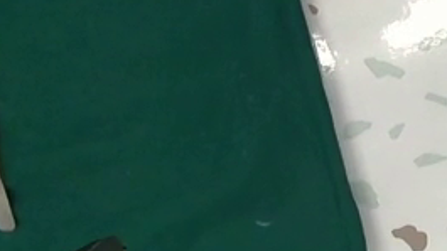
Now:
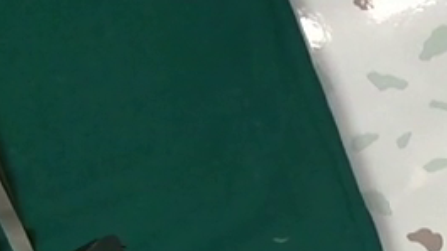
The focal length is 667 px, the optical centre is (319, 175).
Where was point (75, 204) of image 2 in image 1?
[58, 166]
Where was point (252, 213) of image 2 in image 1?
[236, 191]
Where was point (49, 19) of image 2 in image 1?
out of view
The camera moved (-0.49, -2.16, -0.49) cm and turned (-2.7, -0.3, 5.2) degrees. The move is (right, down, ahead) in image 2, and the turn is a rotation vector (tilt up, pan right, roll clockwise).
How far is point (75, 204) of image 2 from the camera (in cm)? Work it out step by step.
In image 1: (58, 166)
Lens distortion: small
With the camera's turn undone = (58, 166) rotated by (2.7, 0.3, -5.2) degrees = (61, 158)
Disparity in y = 158 - 204 = -46 px
Pixels from centre = 158 - 175 = -17 px
Depth = (focal length * move down - pixels from centre * move ahead) / disparity = (667 * (-2.16) - (-17) * (-0.49)) / (-46) = (-1440.72 - 8.33) / (-46) = -1449.05 / (-46) = 31.5 cm
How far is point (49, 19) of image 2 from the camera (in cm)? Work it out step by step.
In image 1: out of view, so can't triangulate
Estimated depth: about 27.8 cm
